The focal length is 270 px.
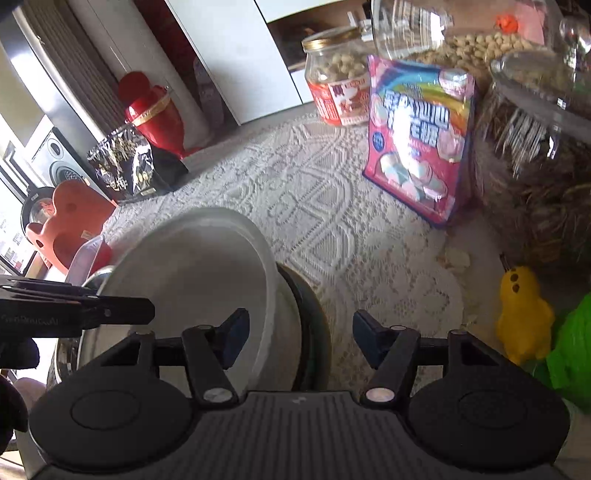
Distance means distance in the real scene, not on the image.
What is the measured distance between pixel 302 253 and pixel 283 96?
151.9 cm

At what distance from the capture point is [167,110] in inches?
48.80

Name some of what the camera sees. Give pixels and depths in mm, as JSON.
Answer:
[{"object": "yellow toy", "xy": [525, 314], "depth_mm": 132}]

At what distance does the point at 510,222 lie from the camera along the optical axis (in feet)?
0.473

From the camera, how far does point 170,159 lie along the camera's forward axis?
18.17 inches

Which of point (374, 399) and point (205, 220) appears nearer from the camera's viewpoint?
point (374, 399)

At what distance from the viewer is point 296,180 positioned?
349mm

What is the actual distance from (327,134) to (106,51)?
1.707 metres

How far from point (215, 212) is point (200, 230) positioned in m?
0.020

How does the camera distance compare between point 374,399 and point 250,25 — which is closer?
point 374,399

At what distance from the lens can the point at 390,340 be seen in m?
0.092

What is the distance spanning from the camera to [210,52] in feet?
4.073

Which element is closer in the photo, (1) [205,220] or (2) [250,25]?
(1) [205,220]

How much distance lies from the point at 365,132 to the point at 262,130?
215mm

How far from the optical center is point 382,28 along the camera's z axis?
0.867 feet

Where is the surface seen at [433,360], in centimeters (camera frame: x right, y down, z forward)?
(4.4, 3.7, 7.7)

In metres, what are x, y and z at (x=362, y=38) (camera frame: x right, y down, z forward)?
(0.090, -0.305, 0.304)

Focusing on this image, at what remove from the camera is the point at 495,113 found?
0.138 metres
